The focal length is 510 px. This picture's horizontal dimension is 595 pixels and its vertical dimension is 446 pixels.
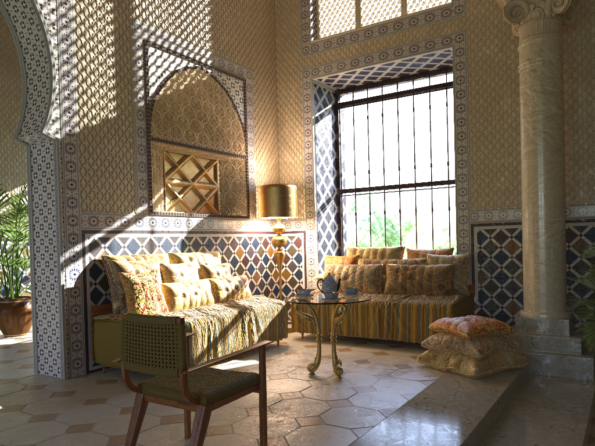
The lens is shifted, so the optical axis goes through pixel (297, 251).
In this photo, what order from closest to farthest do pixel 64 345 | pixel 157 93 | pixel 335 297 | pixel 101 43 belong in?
1. pixel 335 297
2. pixel 64 345
3. pixel 101 43
4. pixel 157 93

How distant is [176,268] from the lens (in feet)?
25.1

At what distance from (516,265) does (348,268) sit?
2761mm

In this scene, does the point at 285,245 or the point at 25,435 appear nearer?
the point at 25,435

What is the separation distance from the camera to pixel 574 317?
7898 millimetres

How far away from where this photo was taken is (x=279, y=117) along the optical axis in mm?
10759

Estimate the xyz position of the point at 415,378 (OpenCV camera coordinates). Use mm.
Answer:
(1445, 1548, 6286)

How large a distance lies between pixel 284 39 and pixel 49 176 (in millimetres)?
5993

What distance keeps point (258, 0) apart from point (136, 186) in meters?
5.10

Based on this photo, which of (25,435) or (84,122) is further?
(84,122)

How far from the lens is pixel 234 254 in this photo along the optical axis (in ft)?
31.3

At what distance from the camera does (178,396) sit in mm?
3736

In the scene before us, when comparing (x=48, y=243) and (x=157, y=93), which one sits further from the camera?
(x=157, y=93)

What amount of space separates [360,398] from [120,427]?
2445 mm

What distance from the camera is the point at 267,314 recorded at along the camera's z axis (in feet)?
26.7

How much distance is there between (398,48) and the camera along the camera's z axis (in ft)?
30.5

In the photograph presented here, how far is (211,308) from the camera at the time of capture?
7.61 meters

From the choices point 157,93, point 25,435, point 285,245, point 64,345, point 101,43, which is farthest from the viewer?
point 285,245

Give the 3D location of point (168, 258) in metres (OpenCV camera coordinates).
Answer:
(-1.98, 0.11, 7.89)

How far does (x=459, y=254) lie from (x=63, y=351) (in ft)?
20.7

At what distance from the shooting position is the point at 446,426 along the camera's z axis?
466 cm

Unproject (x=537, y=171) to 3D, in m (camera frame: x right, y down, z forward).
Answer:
(3.40, -1.14, 7.27)

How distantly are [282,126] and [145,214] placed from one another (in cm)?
409
